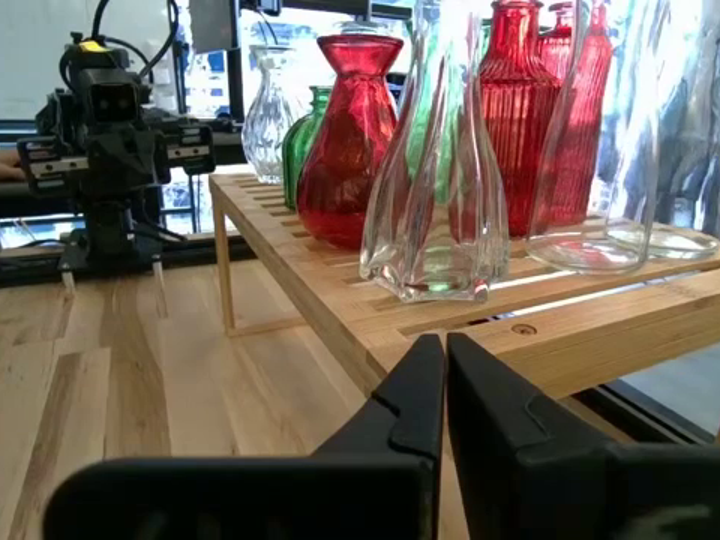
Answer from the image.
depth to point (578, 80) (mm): 229
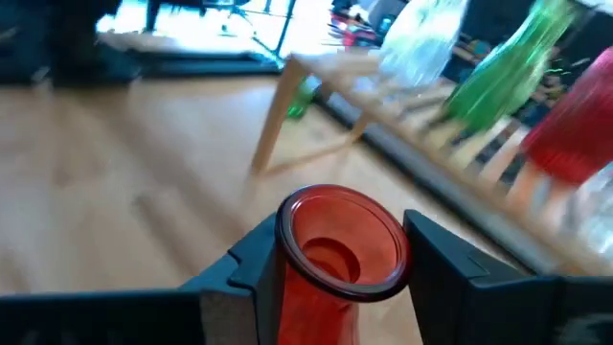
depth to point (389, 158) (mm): 576
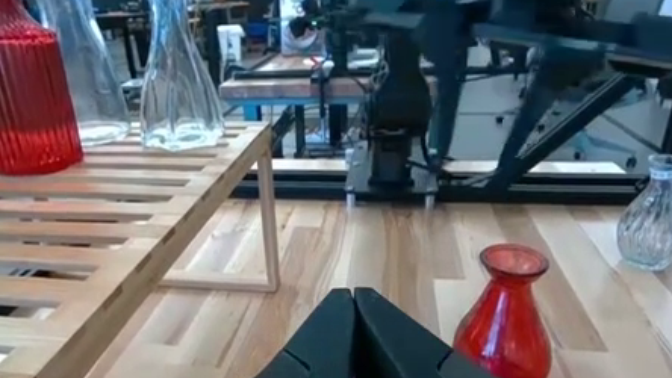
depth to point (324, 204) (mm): 696
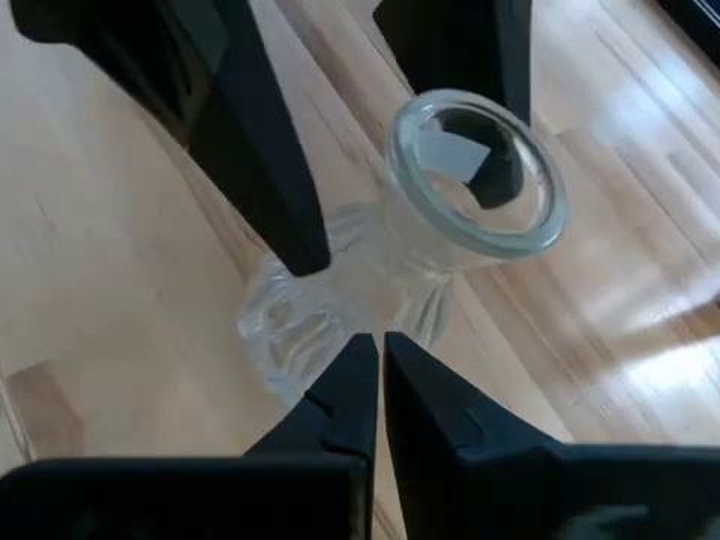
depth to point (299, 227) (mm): 86
